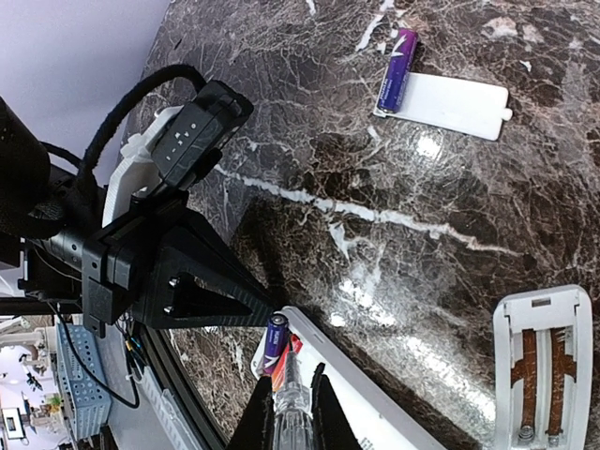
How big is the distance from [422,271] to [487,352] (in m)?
0.046

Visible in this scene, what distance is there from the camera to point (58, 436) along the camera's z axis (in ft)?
6.636

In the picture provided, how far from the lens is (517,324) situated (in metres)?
0.084

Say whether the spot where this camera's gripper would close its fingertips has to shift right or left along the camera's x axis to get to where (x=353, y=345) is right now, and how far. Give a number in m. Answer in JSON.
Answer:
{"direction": "right", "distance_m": 0.031}

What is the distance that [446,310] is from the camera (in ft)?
0.398

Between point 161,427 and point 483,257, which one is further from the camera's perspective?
point 161,427

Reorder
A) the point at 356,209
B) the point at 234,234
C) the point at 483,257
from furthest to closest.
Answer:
the point at 234,234
the point at 356,209
the point at 483,257

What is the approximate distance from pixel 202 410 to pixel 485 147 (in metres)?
0.298

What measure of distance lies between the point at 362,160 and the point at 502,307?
0.096 metres

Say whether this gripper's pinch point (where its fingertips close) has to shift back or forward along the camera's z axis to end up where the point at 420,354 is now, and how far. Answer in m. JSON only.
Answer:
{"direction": "forward", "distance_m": 0.034}

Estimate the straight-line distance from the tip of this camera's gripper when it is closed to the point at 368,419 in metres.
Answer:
0.058

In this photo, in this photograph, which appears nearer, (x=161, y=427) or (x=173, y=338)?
(x=173, y=338)

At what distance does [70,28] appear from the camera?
0.351 meters

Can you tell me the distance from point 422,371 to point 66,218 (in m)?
0.205

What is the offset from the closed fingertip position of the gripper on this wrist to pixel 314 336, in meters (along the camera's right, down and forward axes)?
(0.012, 0.006, 0.067)

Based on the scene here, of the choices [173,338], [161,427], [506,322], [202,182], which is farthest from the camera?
[161,427]

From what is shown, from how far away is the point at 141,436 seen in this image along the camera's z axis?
1.283ft

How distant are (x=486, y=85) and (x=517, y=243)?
66mm

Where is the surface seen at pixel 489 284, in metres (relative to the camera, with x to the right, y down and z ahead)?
(0.078, 0.023, 0.109)

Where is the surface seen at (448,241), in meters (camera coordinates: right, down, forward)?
(0.066, 0.007, 0.123)

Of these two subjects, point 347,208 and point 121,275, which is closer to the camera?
point 121,275

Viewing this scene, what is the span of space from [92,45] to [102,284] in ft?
1.504

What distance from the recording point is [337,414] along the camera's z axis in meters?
0.070

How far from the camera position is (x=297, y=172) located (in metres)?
0.186

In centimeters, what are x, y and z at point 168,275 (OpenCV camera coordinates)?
(-6.6, 2.7, 16.3)

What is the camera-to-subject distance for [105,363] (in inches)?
20.93

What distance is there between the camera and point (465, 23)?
4.49 inches
